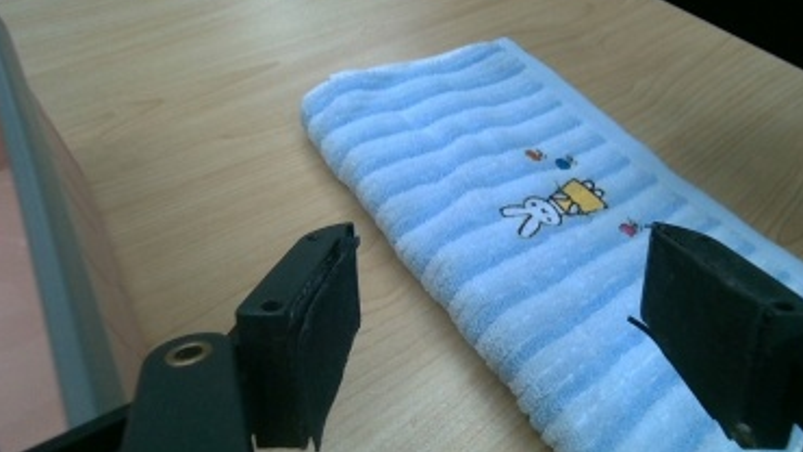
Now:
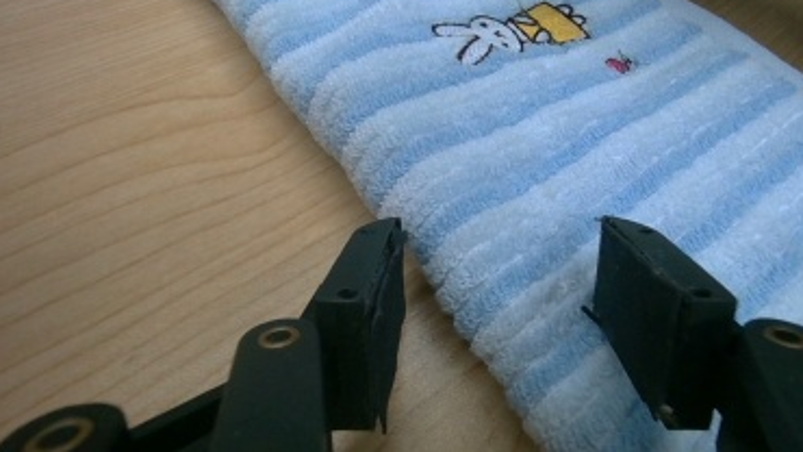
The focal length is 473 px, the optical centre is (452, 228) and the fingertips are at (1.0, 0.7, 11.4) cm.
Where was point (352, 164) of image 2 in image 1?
[457, 312]
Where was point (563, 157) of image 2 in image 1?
[593, 305]
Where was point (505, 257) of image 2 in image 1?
[562, 376]
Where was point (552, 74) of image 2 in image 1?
[582, 242]
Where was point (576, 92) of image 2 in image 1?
[599, 254]
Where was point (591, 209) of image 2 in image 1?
[615, 342]
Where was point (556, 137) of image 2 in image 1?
[588, 291]
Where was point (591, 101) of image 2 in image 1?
[610, 261]
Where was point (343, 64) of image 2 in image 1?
[448, 243]
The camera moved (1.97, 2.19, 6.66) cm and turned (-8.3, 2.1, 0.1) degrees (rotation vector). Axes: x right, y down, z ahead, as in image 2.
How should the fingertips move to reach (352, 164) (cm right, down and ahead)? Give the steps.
In image 1: (457, 312)
Lens distortion: small
Corrected for the turn = (457, 312) rotated by (8.3, -2.1, -0.1) degrees = (440, 243)
Parallax in x = 440 - 352 = 88 px
Pixels from centre = 440 - 452 = -12 px
Depth = (focal length * move right - pixels from centre * move ahead) / parallax = (473 * 1.97 - (-12) * 6.66) / 88 = (931.81 - (-79.92)) / 88 = 1011.73 / 88 = 11.5 cm
Right of the camera = (x - centre x) * depth / focal length = (352 - 452) * 11.5 / 473 = -2.4 cm
Down from the camera = (y - centre y) * depth / focal length = (164 - 228) * 11.5 / 473 = -1.6 cm
From the fingertips = (right, down, depth) - fingertips = (-2.4, -1.6, 11.5) - (1.0, 0.7, 11.4) = (-3.4, -2.3, 0.1) cm
Between the fingers? no
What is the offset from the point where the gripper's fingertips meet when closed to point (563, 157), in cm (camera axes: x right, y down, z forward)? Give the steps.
In image 1: (593, 305)
Lens distortion: small
Corrected for the turn = (593, 305) rotated by (8.3, -2.1, -0.1) degrees = (573, 235)
Parallax in y = 235 - 157 = 78 px
Pixels from centre = 235 - 228 = 7 px
Depth = (focal length * move down - pixels from centre * move ahead) / parallax = (473 * 2.19 - 7 * 6.66) / 78 = (1035.87 - 46.62) / 78 = 989.25 / 78 = 12.7 cm
Right of the camera = (x - centre x) * depth / focal length = (563 - 452) * 12.7 / 473 = 3.0 cm
Down from the camera = (y - centre y) * depth / focal length = (157 - 228) * 12.7 / 473 = -1.9 cm
From the fingertips = (right, down, depth) - fingertips = (3.0, -1.9, 12.7) - (1.0, 0.7, 11.4) = (2.0, -2.6, 1.3) cm
Between the fingers? no
